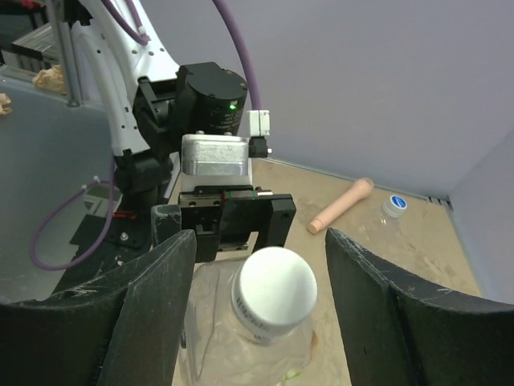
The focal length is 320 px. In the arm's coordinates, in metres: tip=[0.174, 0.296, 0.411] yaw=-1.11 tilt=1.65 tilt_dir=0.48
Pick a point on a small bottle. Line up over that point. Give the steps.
Small bottle: at (249, 329)
Where the gripper would land: (255, 247)
Gap right in the picture ≈ 0.002 m
Gap up in the picture ≈ -0.032 m
Picture right, in the arm's axes = (cos(yaw), sin(yaw)) = (cos(-1.11), sin(-1.11)) = (0.445, -0.896)
Picture up, in the arm's axes = (-sin(yaw), cos(yaw)) = (0.896, 0.445)
Move = gap right * picture right + gap up * picture up = 0.002 * (0.445, -0.896) + (-0.032) * (0.896, 0.445) = (-0.028, -0.016) m
Goal = tip + move = (0.174, 0.296) + (-0.028, -0.016) = (0.146, 0.280) m
Length of the move = sqrt((-0.028)^2 + (-0.016)^2) = 0.032 m
Already lined up (within 0.02 m)? 0.032 >= 0.02, so no
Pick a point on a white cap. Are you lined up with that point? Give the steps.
White cap: at (274, 289)
Where the gripper would land: (255, 247)
Gap right in the picture ≈ 0.009 m
Gap up in the picture ≈ -0.019 m
Picture right, in the arm's axes = (cos(yaw), sin(yaw)) = (cos(-1.11), sin(-1.11)) = (0.445, -0.896)
Picture up, in the arm's axes = (-sin(yaw), cos(yaw)) = (0.896, 0.445)
Move = gap right * picture right + gap up * picture up = 0.009 * (0.445, -0.896) + (-0.019) * (0.896, 0.445) = (-0.013, -0.017) m
Goal = tip + move = (0.174, 0.296) + (-0.013, -0.017) = (0.161, 0.279) m
Length of the move = sqrt((-0.013)^2 + (-0.017)^2) = 0.021 m
Lined up (within 0.02 m)? 0.021 >= 0.02, so no
